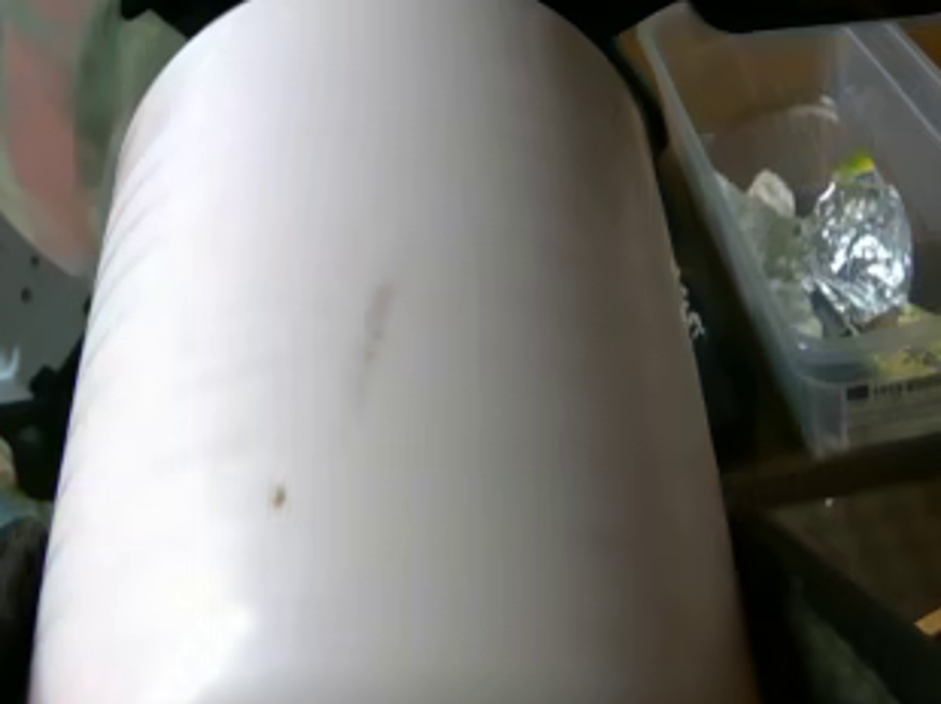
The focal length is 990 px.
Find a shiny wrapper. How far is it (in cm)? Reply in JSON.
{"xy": [860, 223], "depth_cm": 52.6}
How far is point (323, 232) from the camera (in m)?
0.083
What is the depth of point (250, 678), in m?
0.062
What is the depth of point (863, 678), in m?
0.066
